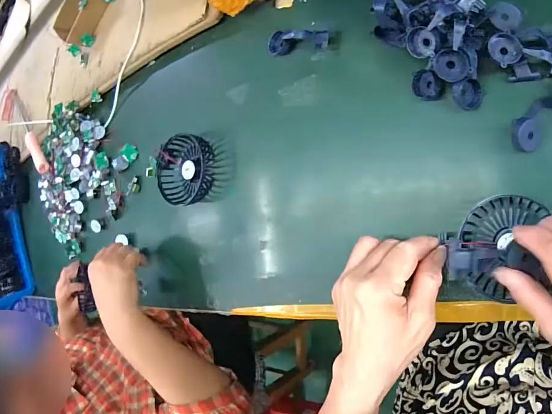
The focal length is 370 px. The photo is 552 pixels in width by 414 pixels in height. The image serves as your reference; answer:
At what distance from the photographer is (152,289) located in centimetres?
51.5

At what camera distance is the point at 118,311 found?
1.407 feet

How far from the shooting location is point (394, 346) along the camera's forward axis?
24.8cm

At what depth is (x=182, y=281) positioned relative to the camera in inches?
19.37

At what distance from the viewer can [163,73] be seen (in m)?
0.518

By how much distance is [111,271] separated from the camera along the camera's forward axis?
0.435 meters

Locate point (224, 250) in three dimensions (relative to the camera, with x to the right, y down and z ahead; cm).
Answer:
(-6.4, 5.1, 45.4)

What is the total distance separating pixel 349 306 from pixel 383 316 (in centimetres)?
2.9

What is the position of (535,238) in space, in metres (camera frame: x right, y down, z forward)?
(0.168, 0.014, 0.201)

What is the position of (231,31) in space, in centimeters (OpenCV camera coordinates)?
(-6.7, -22.8, 44.5)

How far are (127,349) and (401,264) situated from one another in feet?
1.171

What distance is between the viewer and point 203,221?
1.552 feet

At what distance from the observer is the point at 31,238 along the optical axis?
85.2 cm

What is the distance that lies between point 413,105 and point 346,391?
0.856 ft

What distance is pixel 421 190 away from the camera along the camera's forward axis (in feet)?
1.047
